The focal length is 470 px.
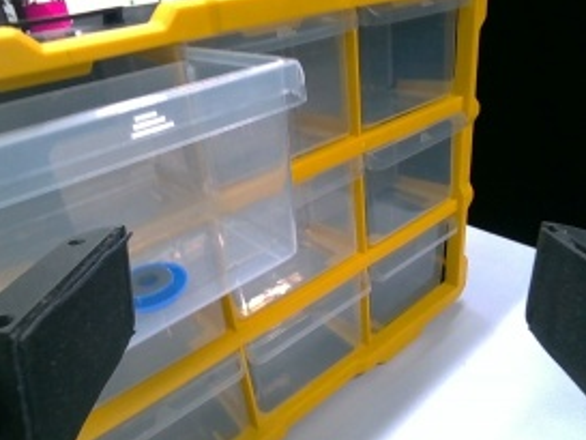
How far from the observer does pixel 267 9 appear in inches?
9.60

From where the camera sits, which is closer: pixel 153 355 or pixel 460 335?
pixel 153 355

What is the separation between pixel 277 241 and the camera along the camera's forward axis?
0.189 meters

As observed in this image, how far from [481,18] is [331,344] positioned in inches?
10.91

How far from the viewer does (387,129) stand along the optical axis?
0.333 meters

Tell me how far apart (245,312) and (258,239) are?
11.7 centimetres

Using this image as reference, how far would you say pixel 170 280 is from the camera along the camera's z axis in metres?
0.163

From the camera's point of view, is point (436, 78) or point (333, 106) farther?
point (436, 78)

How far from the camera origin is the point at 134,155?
0.409 ft

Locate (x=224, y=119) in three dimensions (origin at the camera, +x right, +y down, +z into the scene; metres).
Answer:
(-0.021, -0.031, 0.140)

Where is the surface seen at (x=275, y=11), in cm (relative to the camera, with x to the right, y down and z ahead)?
(-0.9, -11.1, 24.7)

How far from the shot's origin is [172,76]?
0.690 feet

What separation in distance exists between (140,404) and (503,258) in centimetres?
36.1

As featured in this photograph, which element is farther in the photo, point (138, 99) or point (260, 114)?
point (260, 114)

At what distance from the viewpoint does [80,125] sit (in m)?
0.115

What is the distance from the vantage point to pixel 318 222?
30.8 centimetres

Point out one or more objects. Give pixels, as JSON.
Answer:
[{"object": "blue ring", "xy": [159, 282]}]

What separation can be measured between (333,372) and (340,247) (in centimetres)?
11.2
